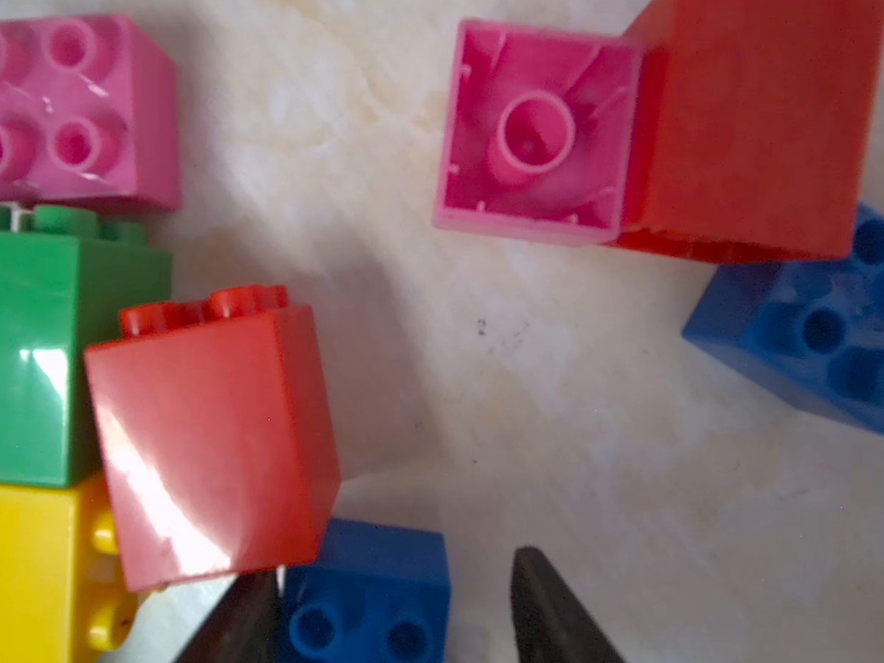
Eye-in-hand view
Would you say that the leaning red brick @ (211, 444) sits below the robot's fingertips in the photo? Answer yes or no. No.
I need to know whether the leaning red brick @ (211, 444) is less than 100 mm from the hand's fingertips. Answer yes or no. Yes.
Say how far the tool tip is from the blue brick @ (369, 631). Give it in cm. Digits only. 1
